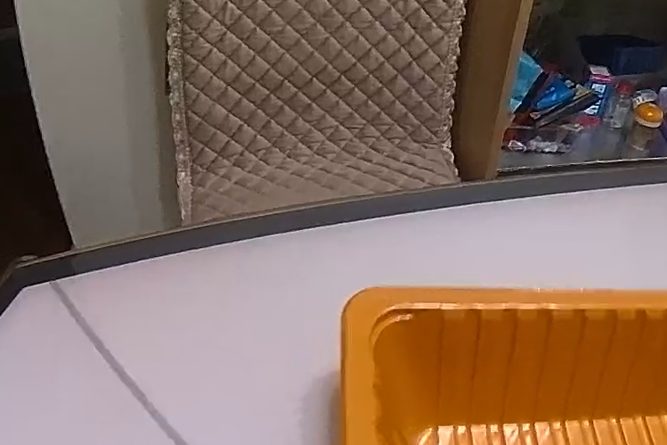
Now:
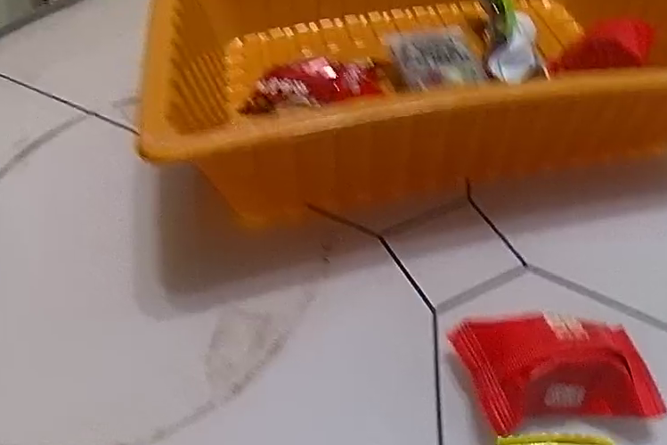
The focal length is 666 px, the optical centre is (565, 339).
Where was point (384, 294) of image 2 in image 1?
out of view
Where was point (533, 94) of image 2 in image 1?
out of view
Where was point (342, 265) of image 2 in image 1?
out of view
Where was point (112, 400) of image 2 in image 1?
out of view
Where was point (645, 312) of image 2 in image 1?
out of view
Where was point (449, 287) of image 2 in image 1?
out of view
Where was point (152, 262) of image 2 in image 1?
out of view
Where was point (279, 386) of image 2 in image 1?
out of view
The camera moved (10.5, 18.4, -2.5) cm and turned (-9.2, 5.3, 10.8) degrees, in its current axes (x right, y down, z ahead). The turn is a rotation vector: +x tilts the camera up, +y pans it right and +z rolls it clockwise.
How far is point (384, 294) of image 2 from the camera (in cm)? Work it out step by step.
Match in image 1: out of view, so can't triangulate
Depth: about 25.5 cm
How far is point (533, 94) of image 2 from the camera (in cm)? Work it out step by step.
Match in image 1: out of view, so can't triangulate
Depth: about 23.4 cm
